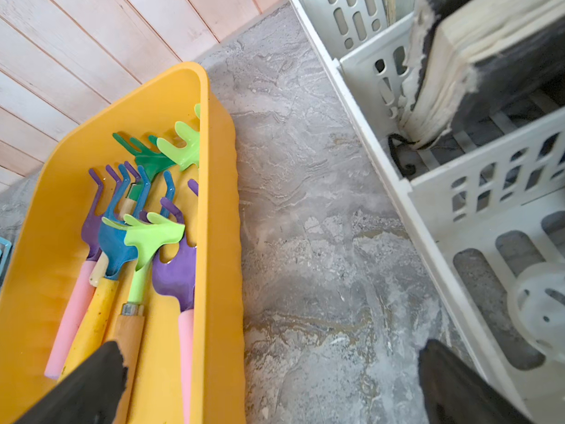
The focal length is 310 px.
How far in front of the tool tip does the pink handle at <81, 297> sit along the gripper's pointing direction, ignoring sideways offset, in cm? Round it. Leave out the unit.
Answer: 16
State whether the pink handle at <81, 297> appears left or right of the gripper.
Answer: left
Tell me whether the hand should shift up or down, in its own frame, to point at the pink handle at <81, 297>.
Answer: down
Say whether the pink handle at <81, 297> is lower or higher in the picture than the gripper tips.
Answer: higher
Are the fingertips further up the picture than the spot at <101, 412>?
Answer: yes
